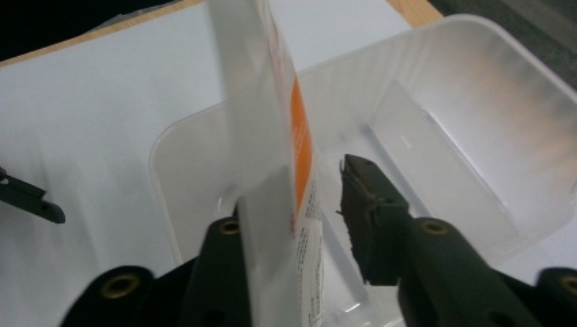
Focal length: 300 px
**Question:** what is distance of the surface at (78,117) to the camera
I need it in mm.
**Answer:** 279 mm.

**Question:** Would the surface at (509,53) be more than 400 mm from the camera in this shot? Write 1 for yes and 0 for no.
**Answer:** 0

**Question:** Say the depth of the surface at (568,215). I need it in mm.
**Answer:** 175 mm.

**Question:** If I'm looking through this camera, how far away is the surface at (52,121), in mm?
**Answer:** 278 mm.

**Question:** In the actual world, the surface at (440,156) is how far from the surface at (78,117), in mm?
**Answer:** 316 mm.

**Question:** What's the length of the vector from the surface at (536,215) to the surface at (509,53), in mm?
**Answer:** 110 mm.

